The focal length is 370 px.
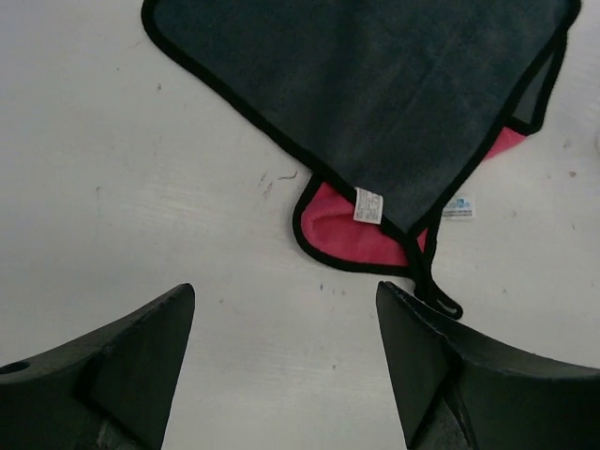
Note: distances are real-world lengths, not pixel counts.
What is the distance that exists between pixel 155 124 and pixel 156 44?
2.48 inches

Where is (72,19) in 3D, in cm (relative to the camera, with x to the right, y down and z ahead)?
(-17.7, -15.9, 27.4)

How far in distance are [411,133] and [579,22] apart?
0.206 m

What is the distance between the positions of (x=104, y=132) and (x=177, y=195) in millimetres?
72

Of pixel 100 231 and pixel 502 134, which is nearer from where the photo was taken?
pixel 100 231

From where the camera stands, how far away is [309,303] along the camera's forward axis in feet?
0.943

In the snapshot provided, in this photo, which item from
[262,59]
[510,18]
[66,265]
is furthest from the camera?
[510,18]

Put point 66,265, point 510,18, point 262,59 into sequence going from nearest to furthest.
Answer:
1. point 66,265
2. point 262,59
3. point 510,18

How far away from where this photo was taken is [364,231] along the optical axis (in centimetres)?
28.6

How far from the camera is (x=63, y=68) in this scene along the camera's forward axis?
272 millimetres

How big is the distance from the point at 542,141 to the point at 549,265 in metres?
0.111

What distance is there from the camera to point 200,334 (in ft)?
0.901

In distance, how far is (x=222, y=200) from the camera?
0.282 metres

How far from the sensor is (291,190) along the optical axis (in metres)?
0.290

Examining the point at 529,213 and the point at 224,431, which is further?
the point at 529,213

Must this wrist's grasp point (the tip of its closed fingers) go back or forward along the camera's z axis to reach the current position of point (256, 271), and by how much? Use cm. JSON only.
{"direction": "forward", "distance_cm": 13.5}

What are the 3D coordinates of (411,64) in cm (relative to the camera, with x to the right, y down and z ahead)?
(8.6, -13.4, 29.7)

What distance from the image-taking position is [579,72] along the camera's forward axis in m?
0.331

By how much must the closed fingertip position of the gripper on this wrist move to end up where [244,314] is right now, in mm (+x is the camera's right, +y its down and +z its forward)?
(-39, 42, 132)

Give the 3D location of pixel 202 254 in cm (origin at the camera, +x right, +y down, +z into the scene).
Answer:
(-7.9, 2.0, 27.8)

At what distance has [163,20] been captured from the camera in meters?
0.282

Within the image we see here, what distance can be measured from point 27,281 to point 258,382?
183 millimetres

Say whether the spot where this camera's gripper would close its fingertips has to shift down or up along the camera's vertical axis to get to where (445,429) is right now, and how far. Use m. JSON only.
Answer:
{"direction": "down", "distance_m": 0.021}

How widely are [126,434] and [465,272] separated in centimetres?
28.2

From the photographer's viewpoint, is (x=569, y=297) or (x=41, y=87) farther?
(x=569, y=297)

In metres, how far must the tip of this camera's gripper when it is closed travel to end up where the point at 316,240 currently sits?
0.126

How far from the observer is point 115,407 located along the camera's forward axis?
0.083 meters
